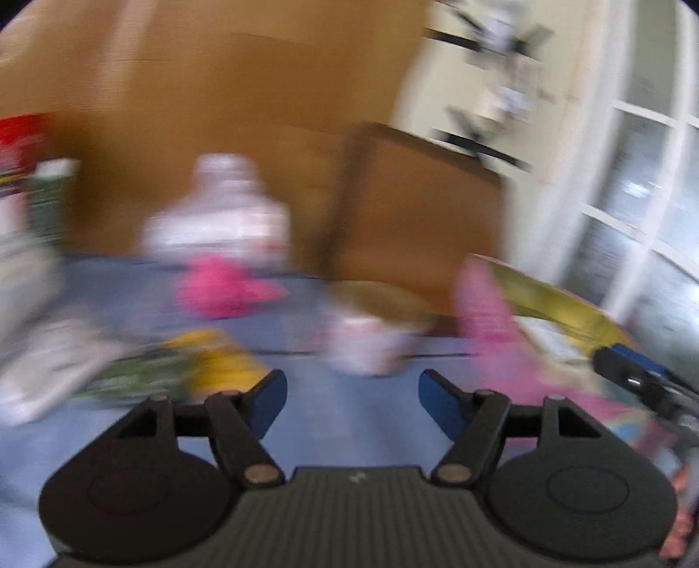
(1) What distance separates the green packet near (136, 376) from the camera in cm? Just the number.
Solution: 17.2
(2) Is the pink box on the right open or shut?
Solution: Open at the top
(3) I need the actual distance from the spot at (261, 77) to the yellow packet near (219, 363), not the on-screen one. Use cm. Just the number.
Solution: 34.6
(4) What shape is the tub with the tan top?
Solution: It is roughly cylindrical, with a round top.
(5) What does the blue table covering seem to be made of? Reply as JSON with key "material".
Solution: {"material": "fabric"}
